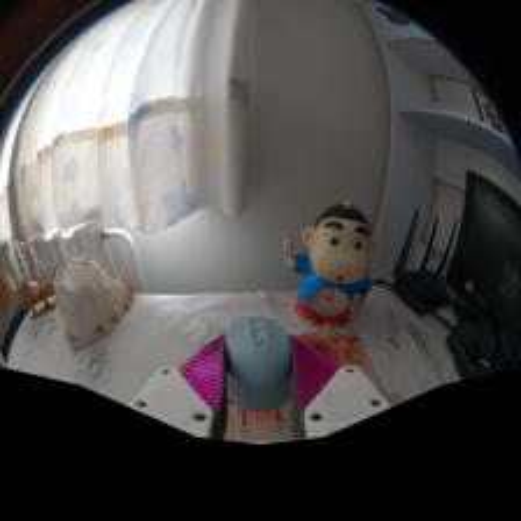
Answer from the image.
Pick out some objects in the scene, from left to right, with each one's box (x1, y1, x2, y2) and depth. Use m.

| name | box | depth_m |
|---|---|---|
| red patterned paper | [226, 328, 388, 442] | 0.317 |
| cartoon boy figurine | [286, 202, 377, 326] | 0.270 |

